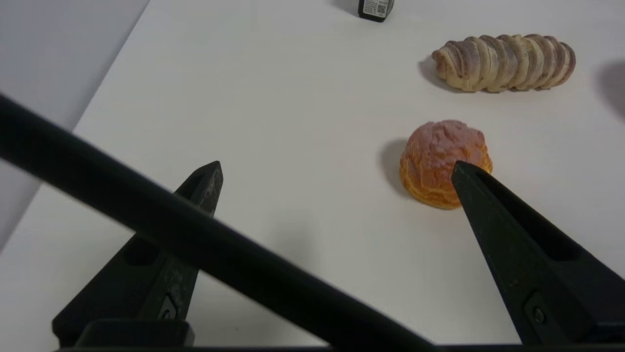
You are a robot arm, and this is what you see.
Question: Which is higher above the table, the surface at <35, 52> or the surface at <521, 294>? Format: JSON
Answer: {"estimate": "surface at <521, 294>"}

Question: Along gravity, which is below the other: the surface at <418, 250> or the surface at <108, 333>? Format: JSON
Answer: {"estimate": "surface at <418, 250>"}

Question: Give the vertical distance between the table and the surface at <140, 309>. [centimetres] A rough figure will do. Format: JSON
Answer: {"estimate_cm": 17}

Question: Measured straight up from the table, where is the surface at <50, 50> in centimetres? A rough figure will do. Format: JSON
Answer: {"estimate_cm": 6}

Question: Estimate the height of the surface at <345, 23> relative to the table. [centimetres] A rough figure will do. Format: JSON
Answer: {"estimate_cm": 0}

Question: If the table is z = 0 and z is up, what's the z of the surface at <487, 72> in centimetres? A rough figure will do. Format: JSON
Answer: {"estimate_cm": 3}

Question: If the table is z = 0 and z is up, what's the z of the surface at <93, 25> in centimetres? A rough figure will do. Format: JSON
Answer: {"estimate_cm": 4}

